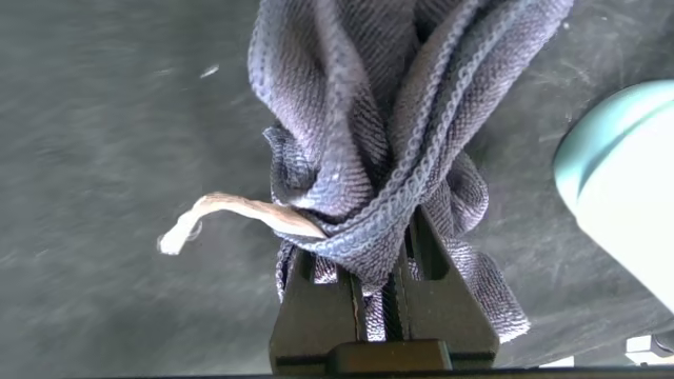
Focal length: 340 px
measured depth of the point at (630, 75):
5.2 inches.
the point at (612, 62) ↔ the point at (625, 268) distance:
7.8 inches.
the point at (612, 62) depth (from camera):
5.0 inches.
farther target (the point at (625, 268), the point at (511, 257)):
The point at (625, 268).
